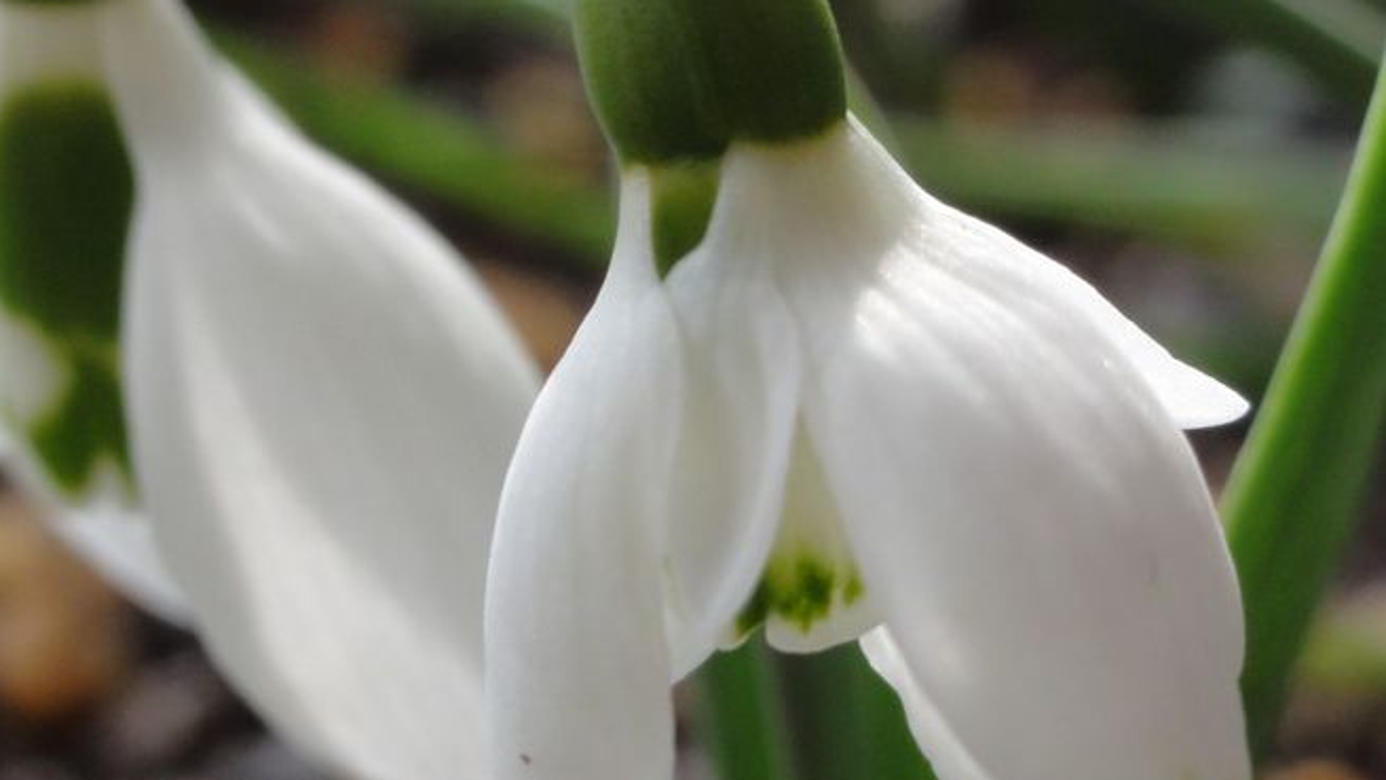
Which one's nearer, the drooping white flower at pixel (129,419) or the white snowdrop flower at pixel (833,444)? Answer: The white snowdrop flower.
